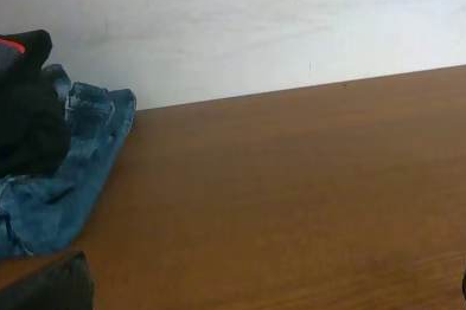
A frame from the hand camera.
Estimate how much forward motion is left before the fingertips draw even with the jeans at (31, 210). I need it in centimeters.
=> 20.6 centimeters
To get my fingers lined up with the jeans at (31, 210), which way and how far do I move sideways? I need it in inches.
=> 8.8 inches left
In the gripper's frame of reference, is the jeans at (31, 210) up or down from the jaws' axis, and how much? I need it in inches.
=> 5.4 inches down
